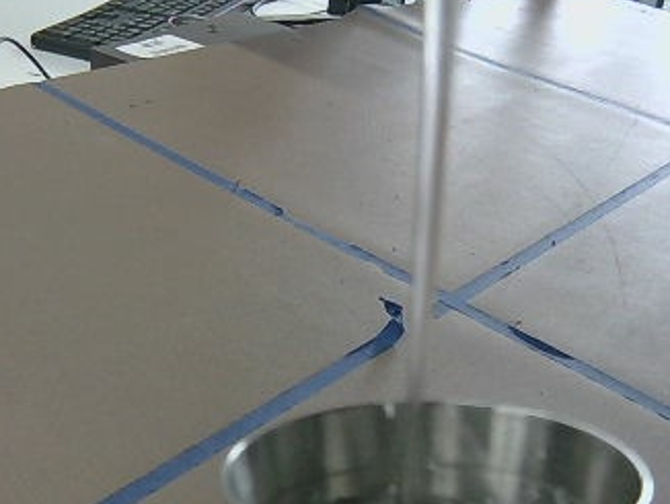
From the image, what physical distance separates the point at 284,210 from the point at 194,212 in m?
0.057

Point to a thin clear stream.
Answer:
[424, 153]

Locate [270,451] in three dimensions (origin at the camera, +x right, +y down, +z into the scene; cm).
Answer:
(-0.8, 2.4, 11.6)

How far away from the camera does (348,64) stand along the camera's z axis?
2.869 ft

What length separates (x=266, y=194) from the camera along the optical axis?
62.5 cm

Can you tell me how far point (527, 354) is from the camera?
0.496m

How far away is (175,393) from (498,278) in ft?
0.718

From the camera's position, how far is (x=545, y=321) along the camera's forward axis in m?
0.527

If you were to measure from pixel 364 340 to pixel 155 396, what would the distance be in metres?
0.114

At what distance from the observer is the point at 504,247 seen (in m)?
0.600

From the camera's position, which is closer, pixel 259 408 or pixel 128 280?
pixel 259 408

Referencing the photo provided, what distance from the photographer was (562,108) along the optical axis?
84.2 cm

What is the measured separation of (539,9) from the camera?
3.737 ft

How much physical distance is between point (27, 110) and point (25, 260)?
216 mm

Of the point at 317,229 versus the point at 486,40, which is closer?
the point at 317,229

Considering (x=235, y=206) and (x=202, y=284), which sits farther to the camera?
(x=235, y=206)

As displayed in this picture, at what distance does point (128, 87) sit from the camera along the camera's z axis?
0.764 metres

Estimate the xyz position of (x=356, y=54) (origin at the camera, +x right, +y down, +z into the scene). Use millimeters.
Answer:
(20, -186, 908)
